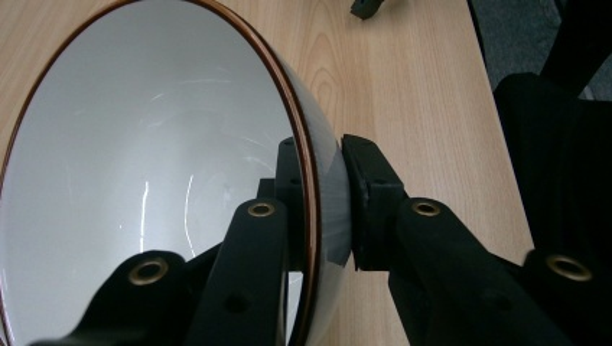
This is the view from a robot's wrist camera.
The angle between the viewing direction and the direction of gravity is 24°.
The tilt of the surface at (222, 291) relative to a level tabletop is 41°.
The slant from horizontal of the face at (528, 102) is 15°.
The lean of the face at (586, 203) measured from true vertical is 53°.
